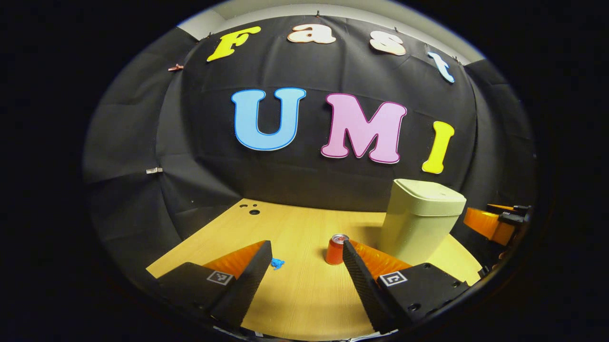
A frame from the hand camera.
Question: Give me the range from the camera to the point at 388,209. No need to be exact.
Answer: 446 mm

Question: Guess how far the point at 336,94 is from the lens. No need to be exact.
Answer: 533 mm

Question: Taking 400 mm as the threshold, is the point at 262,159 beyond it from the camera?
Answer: yes

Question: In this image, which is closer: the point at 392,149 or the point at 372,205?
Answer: the point at 392,149

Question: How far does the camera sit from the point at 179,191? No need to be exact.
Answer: 626 mm

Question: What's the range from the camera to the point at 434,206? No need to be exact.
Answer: 258 mm

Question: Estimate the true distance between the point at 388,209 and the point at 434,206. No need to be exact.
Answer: 195 mm

